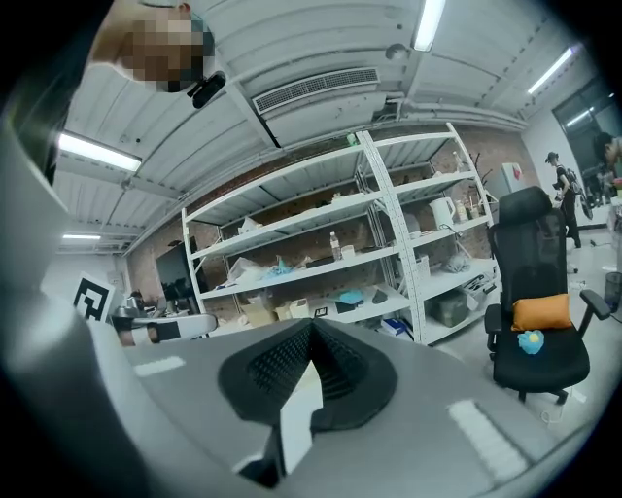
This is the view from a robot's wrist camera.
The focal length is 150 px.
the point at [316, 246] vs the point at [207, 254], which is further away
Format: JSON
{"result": "point at [316, 246]"}
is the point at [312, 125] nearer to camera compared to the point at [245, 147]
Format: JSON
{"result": true}
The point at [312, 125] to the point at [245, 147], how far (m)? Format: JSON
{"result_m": 1.03}
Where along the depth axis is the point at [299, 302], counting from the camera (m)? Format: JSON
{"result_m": 1.27}
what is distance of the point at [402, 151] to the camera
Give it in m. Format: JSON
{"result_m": 1.09}
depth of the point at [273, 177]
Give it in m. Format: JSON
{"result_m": 1.09}
